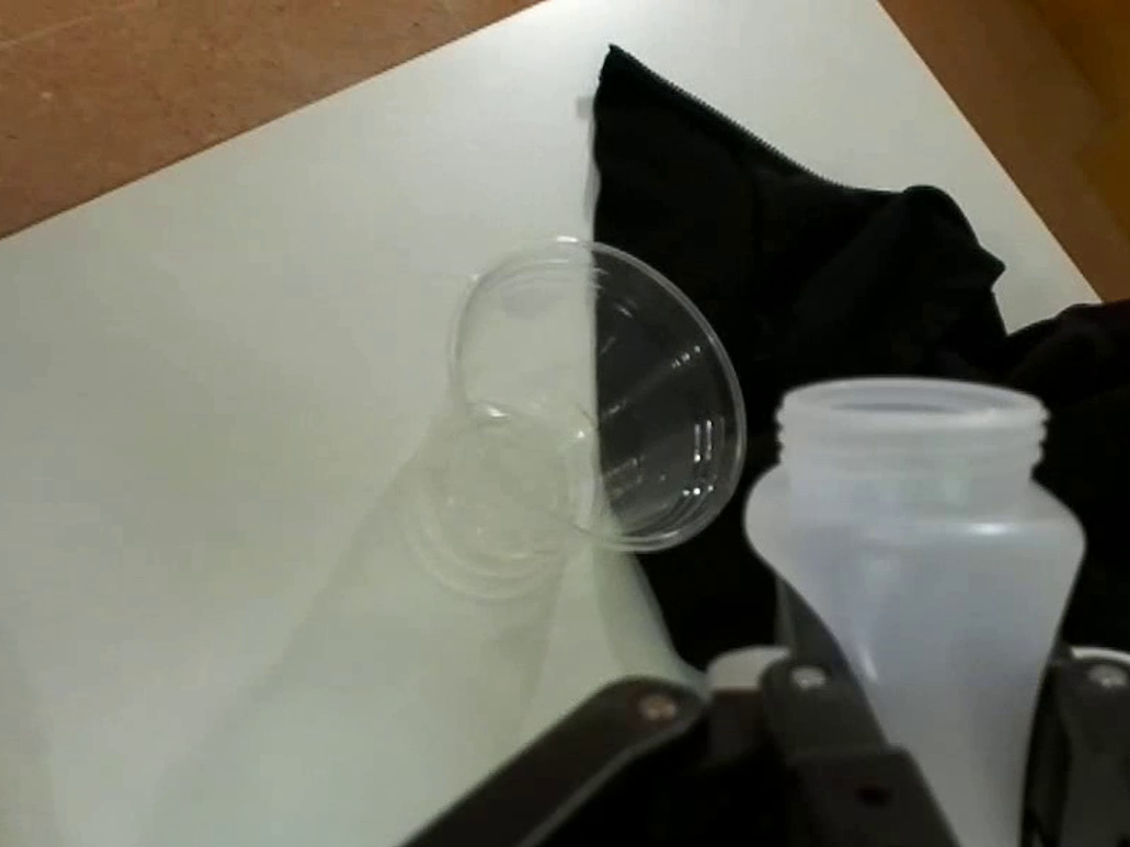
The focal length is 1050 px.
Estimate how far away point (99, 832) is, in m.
0.255
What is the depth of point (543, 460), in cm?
36.7
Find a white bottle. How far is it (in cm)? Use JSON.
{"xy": [906, 526], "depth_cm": 15.4}
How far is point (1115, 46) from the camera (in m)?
2.861
